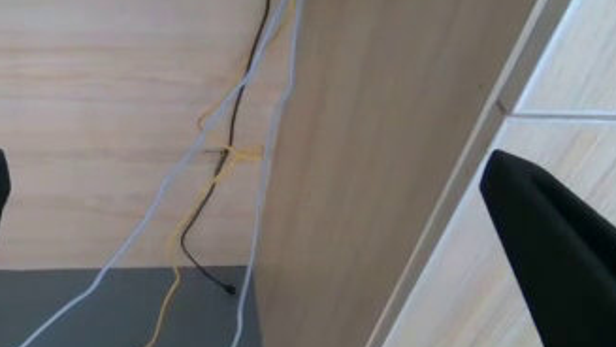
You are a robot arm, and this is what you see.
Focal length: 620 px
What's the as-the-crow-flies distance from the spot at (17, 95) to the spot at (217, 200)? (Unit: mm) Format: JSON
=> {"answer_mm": 385}
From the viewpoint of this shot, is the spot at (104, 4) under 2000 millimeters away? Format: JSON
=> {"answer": true}
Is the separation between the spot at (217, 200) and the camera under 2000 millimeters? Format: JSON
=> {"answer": true}
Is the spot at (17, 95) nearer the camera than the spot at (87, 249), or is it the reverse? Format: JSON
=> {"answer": "spot at (17, 95)"}
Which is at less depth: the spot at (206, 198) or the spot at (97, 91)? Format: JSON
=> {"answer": "spot at (97, 91)"}
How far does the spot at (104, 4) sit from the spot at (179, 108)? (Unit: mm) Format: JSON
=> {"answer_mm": 202}
